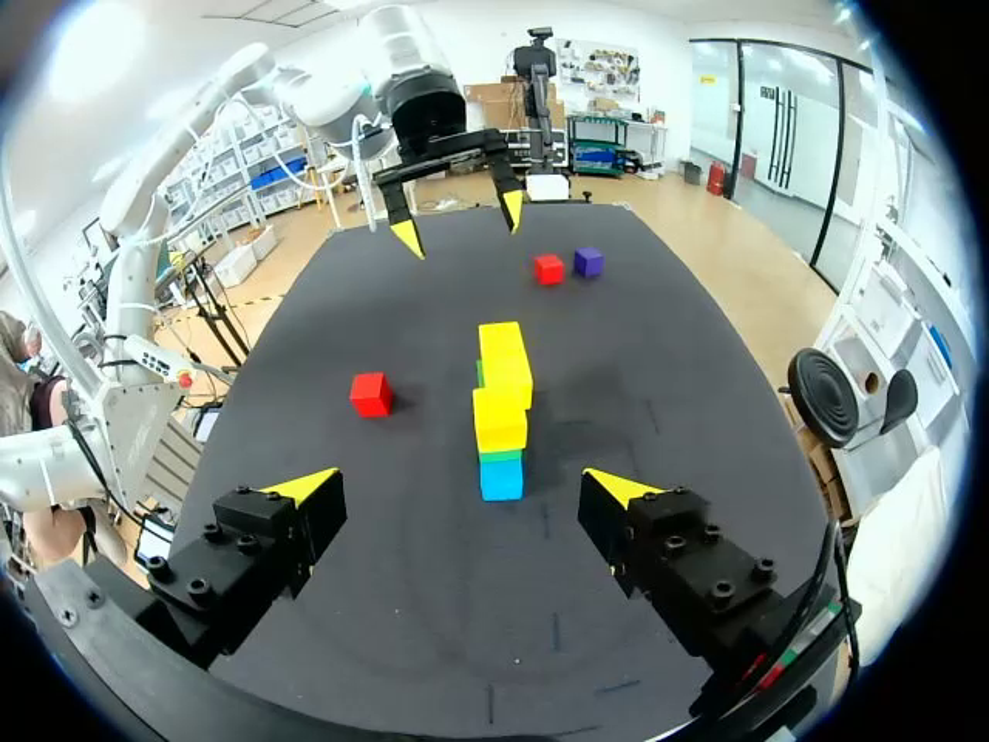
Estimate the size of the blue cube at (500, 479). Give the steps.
Actual size ~ 3.0 cm
Endpoints: (481, 479), (523, 479)
Apparent size = 523 - 481 = 42 px
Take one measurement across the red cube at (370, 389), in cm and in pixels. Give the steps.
Actual size ~ 4.1 cm
Endpoints: (370, 373), (370, 416)
Apparent size = 416 - 373 = 43 px
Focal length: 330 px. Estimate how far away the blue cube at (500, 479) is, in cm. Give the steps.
Distance from the camera = focal length * actual size / apparent size = 330 * 3.0 / 42 = 23.6 cm
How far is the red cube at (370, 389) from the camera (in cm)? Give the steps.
Distance from the camera = focal length * actual size / apparent size = 330 * 4.1 / 43 = 31.5 cm
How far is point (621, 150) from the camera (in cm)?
332.3
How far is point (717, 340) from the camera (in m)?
0.323
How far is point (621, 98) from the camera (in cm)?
302.7
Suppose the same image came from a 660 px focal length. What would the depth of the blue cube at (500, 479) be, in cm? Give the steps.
Distance from the camera = focal length * actual size / apparent size = 660 * 3.0 / 42 = 47.1 cm
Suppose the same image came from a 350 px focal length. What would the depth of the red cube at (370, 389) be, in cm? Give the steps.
Distance from the camera = focal length * actual size / apparent size = 350 * 4.1 / 43 = 33.4 cm
